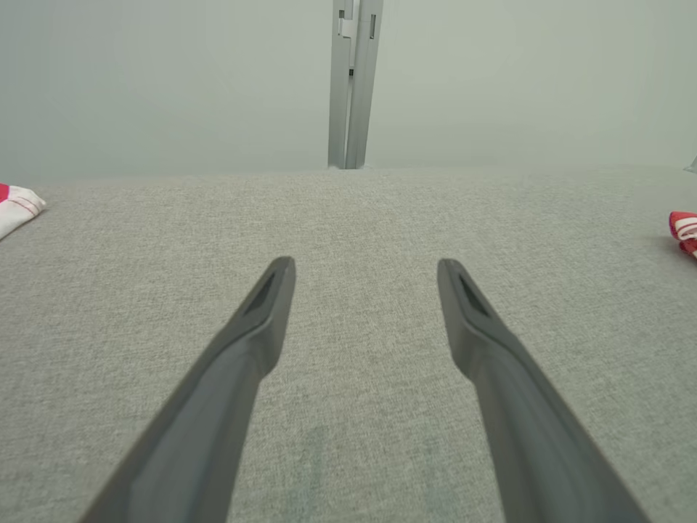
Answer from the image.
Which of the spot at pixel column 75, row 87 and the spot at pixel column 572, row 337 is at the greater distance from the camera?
spot at pixel column 75, row 87
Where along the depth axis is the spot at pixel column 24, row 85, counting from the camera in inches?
20
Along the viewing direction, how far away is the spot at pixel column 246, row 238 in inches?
10
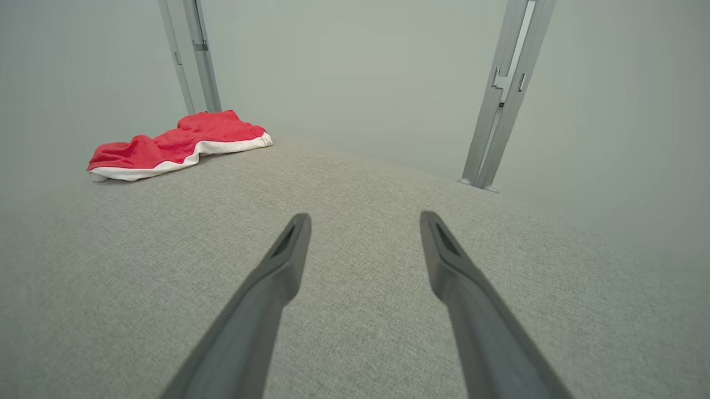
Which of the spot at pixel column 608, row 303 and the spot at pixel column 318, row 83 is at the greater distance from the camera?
spot at pixel column 318, row 83
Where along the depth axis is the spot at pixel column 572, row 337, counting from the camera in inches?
8
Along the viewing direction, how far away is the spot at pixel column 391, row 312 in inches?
8
